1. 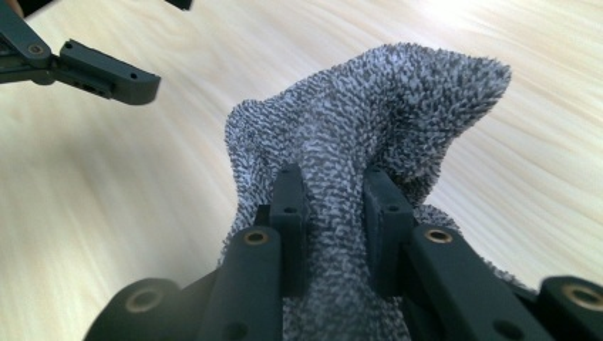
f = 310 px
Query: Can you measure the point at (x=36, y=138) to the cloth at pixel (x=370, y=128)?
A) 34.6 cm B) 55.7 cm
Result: A
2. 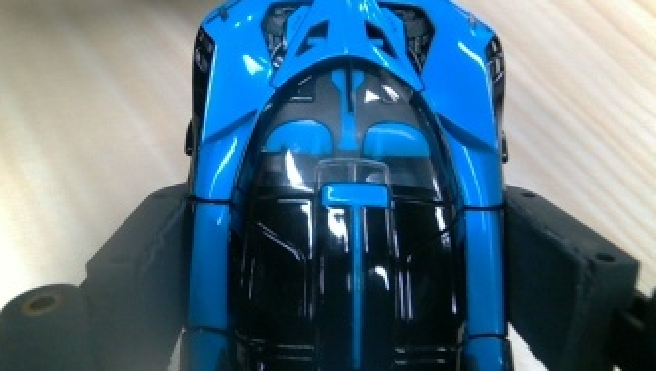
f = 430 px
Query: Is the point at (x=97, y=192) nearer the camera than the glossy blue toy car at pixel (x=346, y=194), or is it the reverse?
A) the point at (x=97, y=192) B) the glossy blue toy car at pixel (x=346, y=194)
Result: B
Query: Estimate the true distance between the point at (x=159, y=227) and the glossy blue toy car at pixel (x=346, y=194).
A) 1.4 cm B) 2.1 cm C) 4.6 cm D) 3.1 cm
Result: D
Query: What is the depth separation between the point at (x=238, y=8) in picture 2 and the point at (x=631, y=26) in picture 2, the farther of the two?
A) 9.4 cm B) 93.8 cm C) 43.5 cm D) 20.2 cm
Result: A
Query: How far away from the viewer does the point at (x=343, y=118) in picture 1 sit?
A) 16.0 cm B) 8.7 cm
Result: B
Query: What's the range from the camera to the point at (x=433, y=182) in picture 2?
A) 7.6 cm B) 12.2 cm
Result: A
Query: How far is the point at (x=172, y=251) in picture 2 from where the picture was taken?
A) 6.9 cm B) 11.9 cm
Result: A
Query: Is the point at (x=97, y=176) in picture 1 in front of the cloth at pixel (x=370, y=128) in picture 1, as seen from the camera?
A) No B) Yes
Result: A
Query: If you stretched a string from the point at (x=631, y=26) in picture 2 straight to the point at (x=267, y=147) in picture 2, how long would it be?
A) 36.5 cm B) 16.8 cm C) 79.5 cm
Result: B
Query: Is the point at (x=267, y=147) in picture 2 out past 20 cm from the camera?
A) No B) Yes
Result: A
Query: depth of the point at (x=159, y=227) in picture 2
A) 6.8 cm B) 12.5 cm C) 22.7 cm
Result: A
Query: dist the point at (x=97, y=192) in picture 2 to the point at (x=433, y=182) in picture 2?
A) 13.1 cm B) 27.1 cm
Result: A
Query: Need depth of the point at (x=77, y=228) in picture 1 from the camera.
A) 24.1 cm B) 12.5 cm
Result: A
